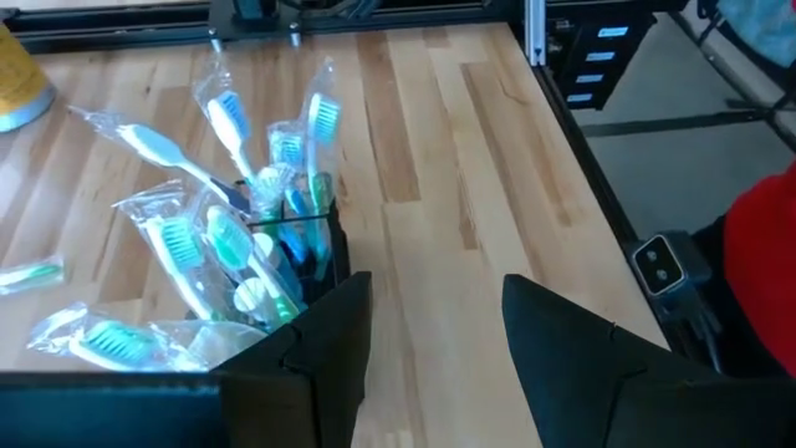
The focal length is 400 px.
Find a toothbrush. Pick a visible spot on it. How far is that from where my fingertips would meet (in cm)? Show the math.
Where the fingertips would meet: pixel (438, 297), depth ≈ 11.0 cm
Toothbrush: pixel (153, 144), depth ≈ 21.7 cm
Forward = object depth − fingertip depth = 21.7 − 11.0 = 10.7 cm
Right of the fingertips ≈ -14.4 cm
Down from the fingertips ≈ -6.4 cm
Total distance = √(forward² + right² + down²) = √(10.7² + (-14.4)² + (-6.4)²) = 19.0 cm
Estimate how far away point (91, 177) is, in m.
0.429
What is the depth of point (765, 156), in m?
1.593
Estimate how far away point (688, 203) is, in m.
1.461
